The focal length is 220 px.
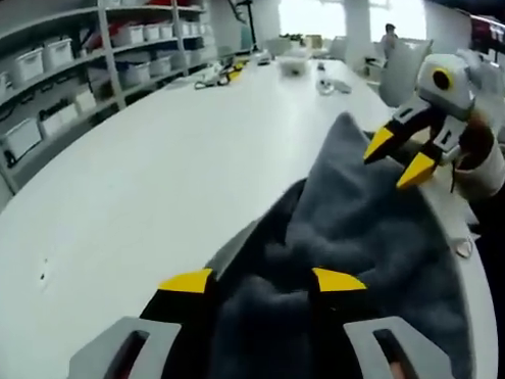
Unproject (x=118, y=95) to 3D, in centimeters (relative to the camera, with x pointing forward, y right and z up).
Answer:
(187.9, -147.9, 99.9)

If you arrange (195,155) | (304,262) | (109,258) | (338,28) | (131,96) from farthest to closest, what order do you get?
1. (338,28)
2. (131,96)
3. (195,155)
4. (109,258)
5. (304,262)

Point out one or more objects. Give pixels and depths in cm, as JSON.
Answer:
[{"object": "white table", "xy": [153, 188], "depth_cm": 34.0}, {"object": "grey towel", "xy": [377, 208], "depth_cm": 21.7}]

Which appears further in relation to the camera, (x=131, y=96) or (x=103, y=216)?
(x=131, y=96)

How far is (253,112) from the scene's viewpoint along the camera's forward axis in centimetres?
56.6

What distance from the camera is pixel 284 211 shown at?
0.220m

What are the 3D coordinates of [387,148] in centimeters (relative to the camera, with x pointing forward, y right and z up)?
(20.5, 15.1, 4.4)

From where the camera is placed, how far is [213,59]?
4004mm

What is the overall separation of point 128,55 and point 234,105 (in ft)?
10.232

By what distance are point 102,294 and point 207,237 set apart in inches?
6.04

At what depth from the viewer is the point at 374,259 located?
0.579ft

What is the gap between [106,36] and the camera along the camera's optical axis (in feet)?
4.713

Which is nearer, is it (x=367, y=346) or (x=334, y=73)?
(x=367, y=346)

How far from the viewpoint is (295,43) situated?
279.6cm

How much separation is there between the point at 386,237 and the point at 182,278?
19.8 centimetres

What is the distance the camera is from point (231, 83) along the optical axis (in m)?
0.944

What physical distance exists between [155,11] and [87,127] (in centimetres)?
192.0

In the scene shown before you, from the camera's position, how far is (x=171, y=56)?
2.900m
